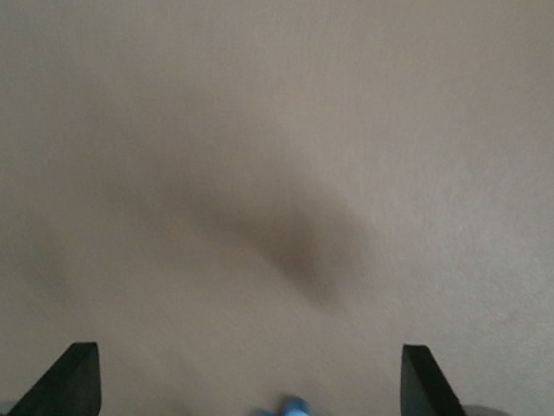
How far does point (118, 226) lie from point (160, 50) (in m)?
0.06

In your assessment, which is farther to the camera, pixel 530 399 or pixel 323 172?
pixel 530 399

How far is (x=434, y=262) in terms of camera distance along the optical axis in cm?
18.8

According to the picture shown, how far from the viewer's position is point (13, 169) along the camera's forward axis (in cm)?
17.6

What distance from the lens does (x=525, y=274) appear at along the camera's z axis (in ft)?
0.62

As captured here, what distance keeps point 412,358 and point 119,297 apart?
0.343ft

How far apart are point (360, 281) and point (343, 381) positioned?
40 mm

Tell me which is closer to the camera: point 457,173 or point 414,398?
point 414,398

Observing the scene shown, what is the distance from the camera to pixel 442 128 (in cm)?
17.7

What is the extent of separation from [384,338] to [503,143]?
0.08 m

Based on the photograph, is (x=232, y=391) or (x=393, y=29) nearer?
(x=393, y=29)

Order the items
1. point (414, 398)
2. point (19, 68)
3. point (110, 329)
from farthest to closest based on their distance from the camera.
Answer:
point (110, 329) → point (19, 68) → point (414, 398)

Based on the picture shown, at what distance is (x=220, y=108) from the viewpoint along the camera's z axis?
0.17 meters

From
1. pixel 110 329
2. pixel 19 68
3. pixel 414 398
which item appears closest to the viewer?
pixel 414 398

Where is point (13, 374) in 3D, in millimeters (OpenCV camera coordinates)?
(-97, 61, 192)

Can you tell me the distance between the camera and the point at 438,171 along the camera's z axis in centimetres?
18.1

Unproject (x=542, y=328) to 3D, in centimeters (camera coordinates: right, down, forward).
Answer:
(10.1, 4.6, 19.5)

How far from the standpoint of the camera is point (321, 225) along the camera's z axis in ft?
0.60

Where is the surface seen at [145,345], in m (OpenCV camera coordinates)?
(-0.048, 0.050, 0.191)

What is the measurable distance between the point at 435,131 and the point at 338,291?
6.7 cm

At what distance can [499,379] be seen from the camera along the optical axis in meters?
0.20

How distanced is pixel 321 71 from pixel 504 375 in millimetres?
135

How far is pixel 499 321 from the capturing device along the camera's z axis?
19.4 cm
